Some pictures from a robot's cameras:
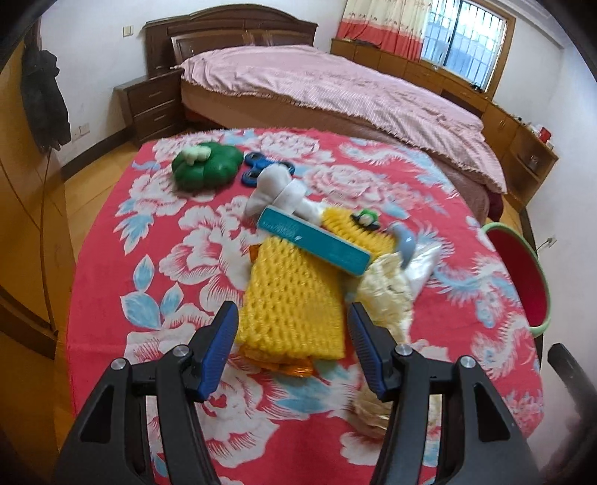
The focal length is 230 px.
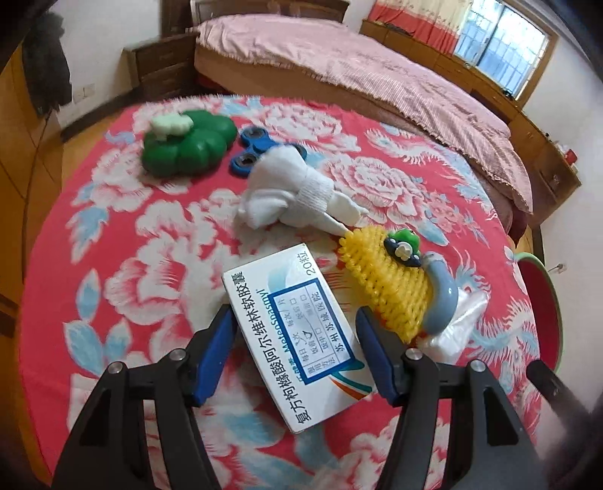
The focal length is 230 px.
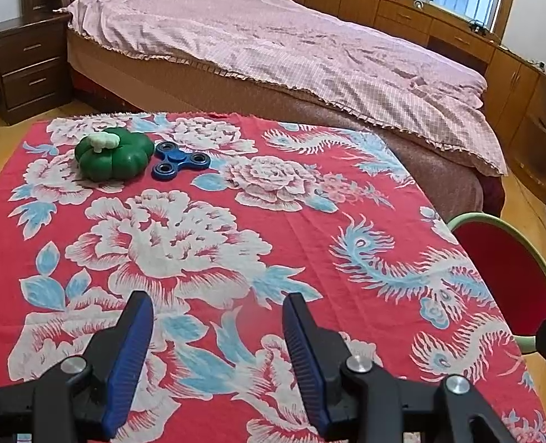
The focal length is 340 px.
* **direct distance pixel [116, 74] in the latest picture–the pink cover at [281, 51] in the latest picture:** 73 centimeters
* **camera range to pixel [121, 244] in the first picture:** 20 centimeters
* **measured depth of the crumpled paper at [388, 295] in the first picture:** 14 centimeters
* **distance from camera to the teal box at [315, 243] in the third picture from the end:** 17 centimeters
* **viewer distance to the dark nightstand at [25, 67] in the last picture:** 121 centimeters
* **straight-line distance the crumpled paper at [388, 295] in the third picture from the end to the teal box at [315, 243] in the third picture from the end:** 6 centimeters
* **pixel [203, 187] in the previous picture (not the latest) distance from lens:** 17 centimeters
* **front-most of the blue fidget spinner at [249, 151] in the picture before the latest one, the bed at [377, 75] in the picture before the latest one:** the blue fidget spinner
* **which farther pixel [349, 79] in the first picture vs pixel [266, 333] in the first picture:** pixel [349, 79] in the first picture
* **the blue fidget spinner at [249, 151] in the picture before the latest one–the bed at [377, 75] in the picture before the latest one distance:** 79 centimeters
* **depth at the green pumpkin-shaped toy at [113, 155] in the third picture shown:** 34 centimeters
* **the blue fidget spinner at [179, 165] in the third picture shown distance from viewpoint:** 38 centimeters
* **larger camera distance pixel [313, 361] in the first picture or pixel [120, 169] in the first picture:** pixel [120, 169] in the first picture
